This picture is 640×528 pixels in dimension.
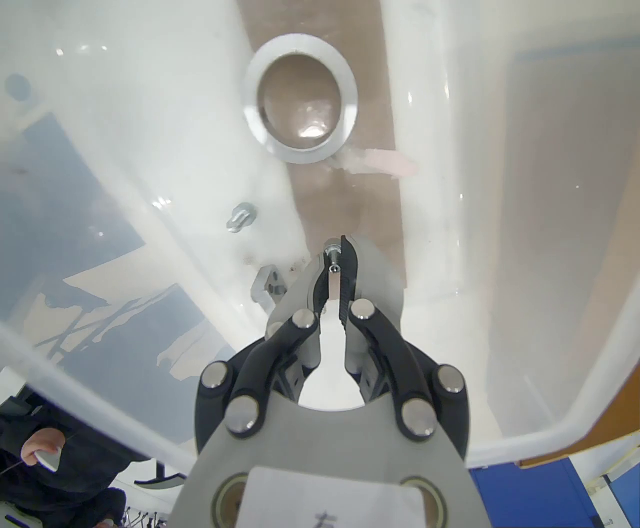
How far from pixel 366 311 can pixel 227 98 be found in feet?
0.377

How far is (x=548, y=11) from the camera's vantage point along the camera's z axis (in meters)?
0.093

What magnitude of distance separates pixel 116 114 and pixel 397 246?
0.563 ft

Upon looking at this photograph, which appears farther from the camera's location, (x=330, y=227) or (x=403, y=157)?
(x=330, y=227)

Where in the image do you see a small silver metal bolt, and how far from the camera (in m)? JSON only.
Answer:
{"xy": [332, 248], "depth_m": 0.124}

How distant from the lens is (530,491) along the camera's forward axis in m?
0.606

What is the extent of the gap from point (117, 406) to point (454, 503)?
12.9 centimetres

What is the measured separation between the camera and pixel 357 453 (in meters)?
0.052

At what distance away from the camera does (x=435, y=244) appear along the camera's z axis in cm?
15.9

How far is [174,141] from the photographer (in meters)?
0.118

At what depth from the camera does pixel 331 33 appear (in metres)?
0.099

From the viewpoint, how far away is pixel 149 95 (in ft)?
0.348

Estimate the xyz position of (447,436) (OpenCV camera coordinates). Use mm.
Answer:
(28, 44, 55)

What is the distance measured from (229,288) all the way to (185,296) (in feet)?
0.114

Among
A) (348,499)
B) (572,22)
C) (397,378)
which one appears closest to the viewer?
(348,499)

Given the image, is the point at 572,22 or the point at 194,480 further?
the point at 572,22

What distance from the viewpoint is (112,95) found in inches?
4.11

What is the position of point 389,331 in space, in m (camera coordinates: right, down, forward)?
(0.021, 0.027, 0.080)

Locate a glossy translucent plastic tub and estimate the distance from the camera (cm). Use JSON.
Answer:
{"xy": [440, 150], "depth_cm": 12.7}
